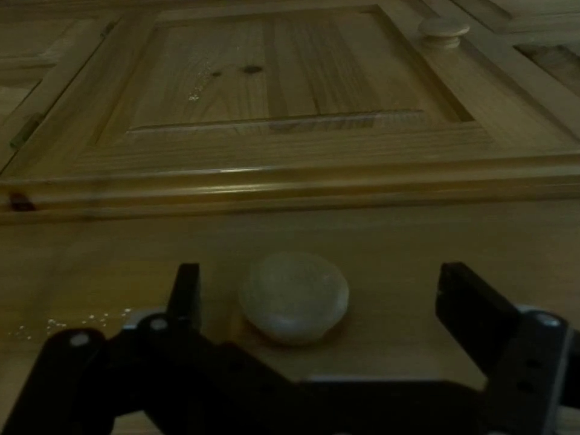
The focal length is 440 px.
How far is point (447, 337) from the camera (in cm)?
17.9
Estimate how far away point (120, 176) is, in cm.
26.7
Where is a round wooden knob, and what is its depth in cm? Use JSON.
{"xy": [296, 298], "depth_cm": 17.6}
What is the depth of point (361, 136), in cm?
30.7
